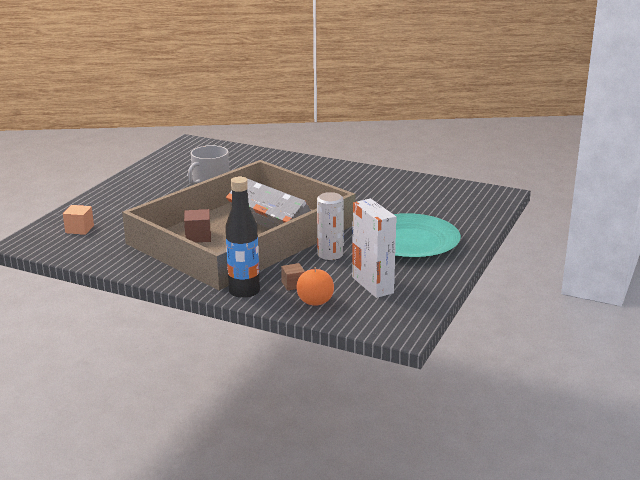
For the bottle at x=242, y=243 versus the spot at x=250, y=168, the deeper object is the spot at x=250, y=168.
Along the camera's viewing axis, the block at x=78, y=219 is 2.0 metres out.
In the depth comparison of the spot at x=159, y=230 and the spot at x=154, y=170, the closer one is the spot at x=159, y=230.
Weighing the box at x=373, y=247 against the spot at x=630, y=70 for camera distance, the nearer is the box at x=373, y=247.
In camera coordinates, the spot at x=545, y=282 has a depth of 3.1 metres.
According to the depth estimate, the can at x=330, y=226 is 1.9 metres from the camera.
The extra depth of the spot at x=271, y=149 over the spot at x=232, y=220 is 0.8 metres.
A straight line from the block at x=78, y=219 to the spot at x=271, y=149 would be 0.6 metres long.
